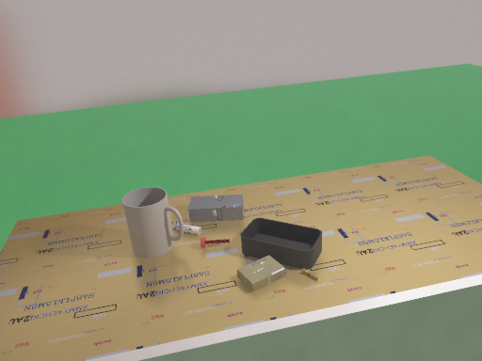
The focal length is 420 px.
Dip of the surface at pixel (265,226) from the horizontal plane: 90 degrees
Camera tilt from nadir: 65 degrees
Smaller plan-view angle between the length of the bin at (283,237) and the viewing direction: 61 degrees
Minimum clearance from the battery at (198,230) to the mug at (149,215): 0.8 in
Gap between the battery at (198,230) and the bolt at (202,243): 1.5 in
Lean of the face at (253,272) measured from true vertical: 90 degrees
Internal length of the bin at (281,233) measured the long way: 6.3 in
